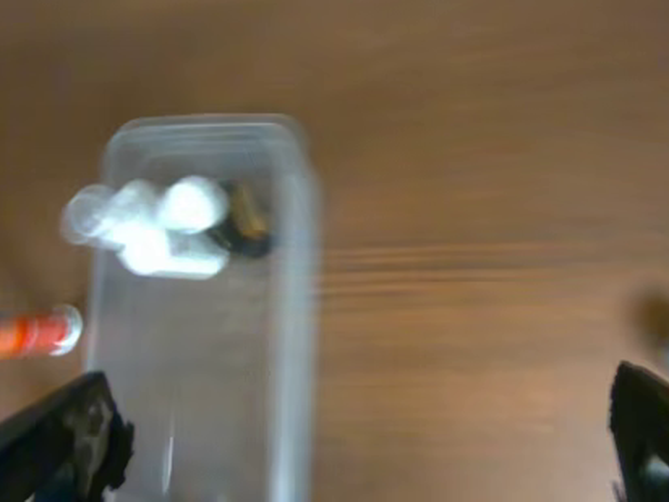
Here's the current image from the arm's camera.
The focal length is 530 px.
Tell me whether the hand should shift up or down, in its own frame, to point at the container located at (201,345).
down
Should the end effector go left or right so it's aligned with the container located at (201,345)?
left
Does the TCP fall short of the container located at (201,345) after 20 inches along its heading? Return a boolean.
false
